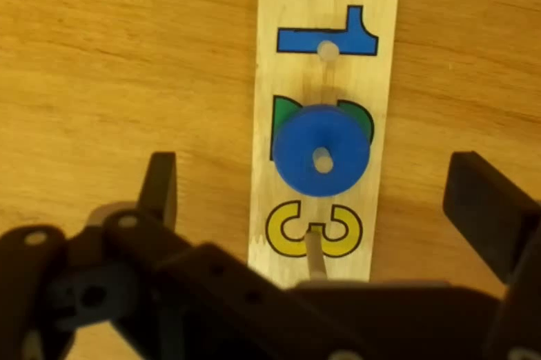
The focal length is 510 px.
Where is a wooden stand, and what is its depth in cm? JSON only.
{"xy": [313, 14], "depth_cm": 19.9}
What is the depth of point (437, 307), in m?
0.09
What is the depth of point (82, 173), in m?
0.23
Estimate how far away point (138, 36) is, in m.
0.21
